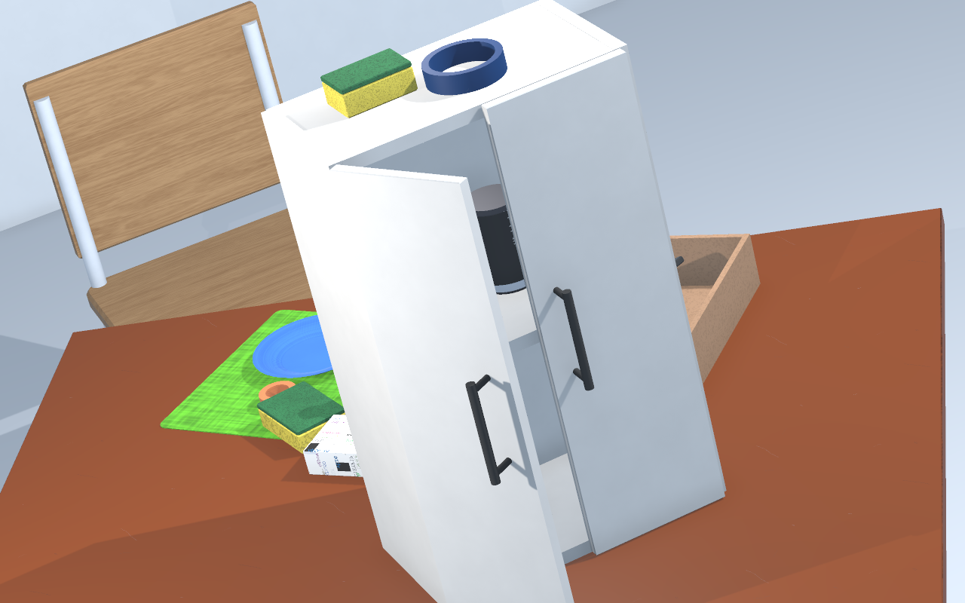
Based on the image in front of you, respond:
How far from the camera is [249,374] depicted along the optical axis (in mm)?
4494

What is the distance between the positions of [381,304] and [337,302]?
0.468 feet

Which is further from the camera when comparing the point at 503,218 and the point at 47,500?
the point at 47,500

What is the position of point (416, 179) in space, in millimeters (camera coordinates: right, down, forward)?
(-69, -129, 3516)

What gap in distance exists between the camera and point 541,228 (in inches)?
146.26

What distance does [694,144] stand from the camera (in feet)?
22.395

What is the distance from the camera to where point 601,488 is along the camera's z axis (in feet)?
12.696

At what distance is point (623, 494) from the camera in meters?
3.886

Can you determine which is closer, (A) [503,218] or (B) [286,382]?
(A) [503,218]

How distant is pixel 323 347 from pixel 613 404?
0.764 metres

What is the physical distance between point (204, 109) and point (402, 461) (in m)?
2.059

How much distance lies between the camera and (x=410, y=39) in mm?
7419

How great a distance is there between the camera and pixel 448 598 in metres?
3.833

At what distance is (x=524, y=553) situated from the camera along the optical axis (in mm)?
3720

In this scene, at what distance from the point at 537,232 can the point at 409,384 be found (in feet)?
0.726

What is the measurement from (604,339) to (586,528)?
24.1cm

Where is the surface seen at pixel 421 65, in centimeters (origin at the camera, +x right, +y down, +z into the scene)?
(-6.7, -26.2, 371.5)

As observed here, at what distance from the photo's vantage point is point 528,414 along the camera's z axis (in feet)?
13.287

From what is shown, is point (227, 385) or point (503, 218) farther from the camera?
point (227, 385)

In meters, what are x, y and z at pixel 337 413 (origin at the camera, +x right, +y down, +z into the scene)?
(-0.185, 0.143, 4.274)

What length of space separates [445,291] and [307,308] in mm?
1073
